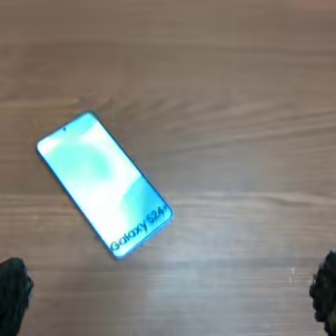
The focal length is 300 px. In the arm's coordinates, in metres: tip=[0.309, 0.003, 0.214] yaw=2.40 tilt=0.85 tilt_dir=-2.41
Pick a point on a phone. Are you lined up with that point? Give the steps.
Phone: pixel (104, 184)
Where the gripper would land if it went straight down: (152, 286)
Offset right in the image ≈ -0.054 m
Offset up in the image ≈ 0.099 m
Image right, in the arm's axes = (cos(yaw), sin(yaw)) = (cos(2.40), sin(2.40)) = (-0.737, 0.675)
Image up, in the arm's axes = (-sin(yaw), cos(yaw)) = (-0.675, -0.737)
Move = offset right × image right + offset up × image up = -0.054 × (-0.737, 0.675) + 0.099 × (-0.675, -0.737) = (-0.027, -0.109) m
Target = tip + move = (0.309, 0.003) + (-0.027, -0.109) = (0.282, -0.106) m
Distance to move = √((-0.027)² + (-0.109)²) = 0.112 m
Lined up (within 0.02 m)? 0.112 ≥ 0.02, so no
